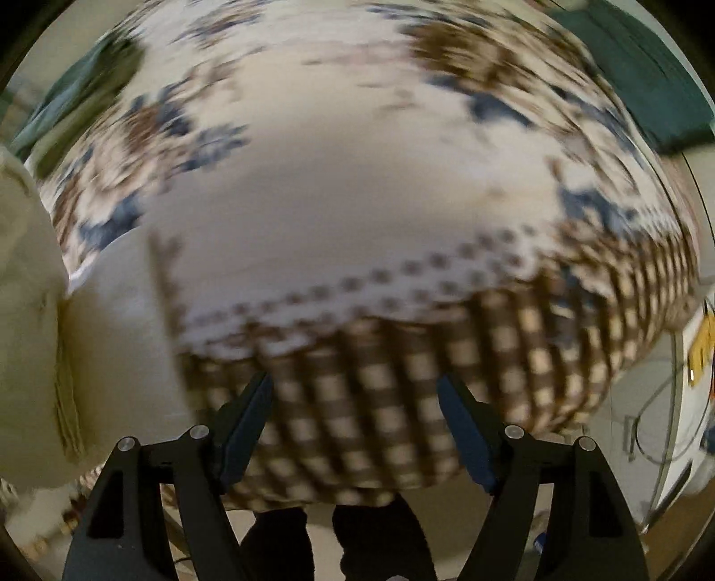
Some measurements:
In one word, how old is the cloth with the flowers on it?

Unknown

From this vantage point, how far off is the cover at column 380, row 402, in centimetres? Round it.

15 cm

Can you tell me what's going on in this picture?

A two-fingered black gripper is over a cloth with a floral pattern and a brown checked border, with pale fabric on the left and dark green fabric in the upper corners.

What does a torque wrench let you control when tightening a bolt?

The tightening torque

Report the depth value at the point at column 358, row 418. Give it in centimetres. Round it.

15 cm

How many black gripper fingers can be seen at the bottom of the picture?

There are two black gripper fingers.

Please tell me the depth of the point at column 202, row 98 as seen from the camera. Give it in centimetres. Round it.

20 cm

